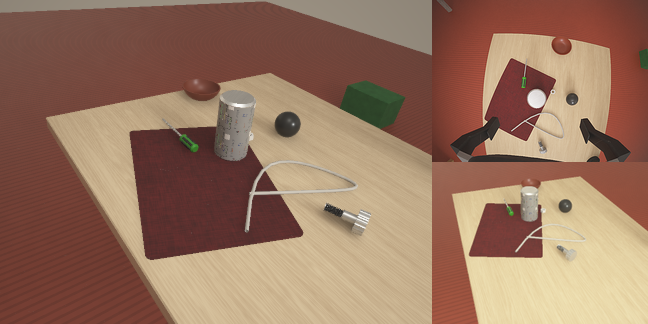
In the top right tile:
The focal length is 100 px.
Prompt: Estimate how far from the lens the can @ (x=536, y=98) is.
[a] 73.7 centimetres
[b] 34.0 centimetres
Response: [b] 34.0 centimetres

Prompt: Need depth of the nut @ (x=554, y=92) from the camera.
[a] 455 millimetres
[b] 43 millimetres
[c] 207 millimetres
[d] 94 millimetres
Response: [a] 455 millimetres

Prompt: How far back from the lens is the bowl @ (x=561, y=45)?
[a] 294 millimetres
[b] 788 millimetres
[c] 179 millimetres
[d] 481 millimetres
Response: [d] 481 millimetres

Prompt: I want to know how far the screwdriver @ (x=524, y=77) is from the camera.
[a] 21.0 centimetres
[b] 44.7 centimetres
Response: [b] 44.7 centimetres

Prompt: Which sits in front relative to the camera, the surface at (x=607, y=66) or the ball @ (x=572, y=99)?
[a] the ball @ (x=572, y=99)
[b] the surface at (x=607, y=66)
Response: [a] the ball @ (x=572, y=99)

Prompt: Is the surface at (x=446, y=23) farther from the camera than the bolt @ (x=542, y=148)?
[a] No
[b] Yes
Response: [b] Yes

